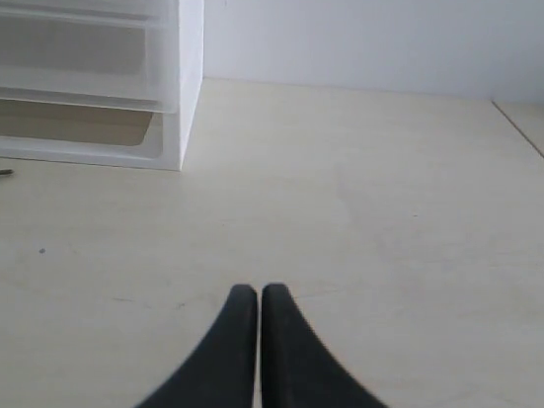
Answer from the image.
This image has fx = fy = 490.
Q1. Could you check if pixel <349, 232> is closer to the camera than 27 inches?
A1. Yes.

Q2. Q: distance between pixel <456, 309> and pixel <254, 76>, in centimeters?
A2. 41.9 centimeters.

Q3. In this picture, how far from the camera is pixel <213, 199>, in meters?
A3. 0.442 meters.

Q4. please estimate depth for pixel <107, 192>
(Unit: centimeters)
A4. 43.2 centimeters.

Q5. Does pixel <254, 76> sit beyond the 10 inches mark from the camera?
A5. Yes.

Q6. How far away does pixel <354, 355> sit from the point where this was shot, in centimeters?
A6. 32.1 centimeters.

